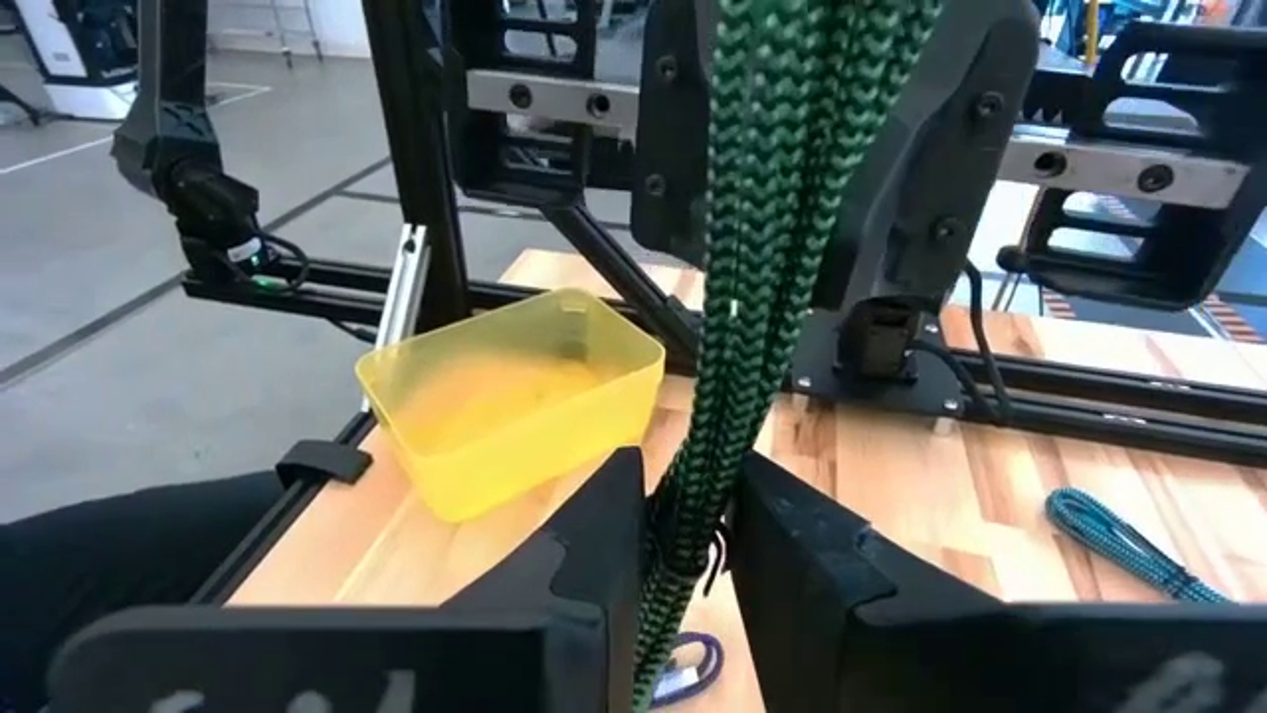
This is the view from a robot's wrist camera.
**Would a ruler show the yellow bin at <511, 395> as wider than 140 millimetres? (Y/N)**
Y

